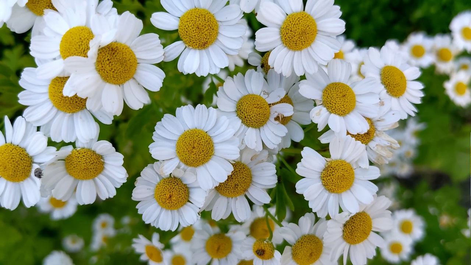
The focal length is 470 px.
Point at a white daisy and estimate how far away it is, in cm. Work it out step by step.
Pixel: (117, 69)
Edges: (70, 96), (158, 38)
Apparent size = √((158 - 70)² + (96 - 38)²) = 105 px
Actual size ≈ 2.2 cm
Depth = focal length × actual size / apparent size = 470 × 2.2 / 105 = 9.8 cm
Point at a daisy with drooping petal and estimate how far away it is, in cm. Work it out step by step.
Pixel: (196, 144)
Edges: (155, 127), (234, 159)
Apparent size = √((234 - 155)² + (159 - 127)²) = 85 px
Actual size ≈ 1.9 cm
Depth = focal length × actual size / apparent size = 470 × 1.9 / 85 = 10.5 cm
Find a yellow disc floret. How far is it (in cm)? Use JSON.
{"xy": [116, 63], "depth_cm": 9.5}
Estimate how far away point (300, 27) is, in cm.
10.5
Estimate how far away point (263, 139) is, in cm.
10.6
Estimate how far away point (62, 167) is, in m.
0.108
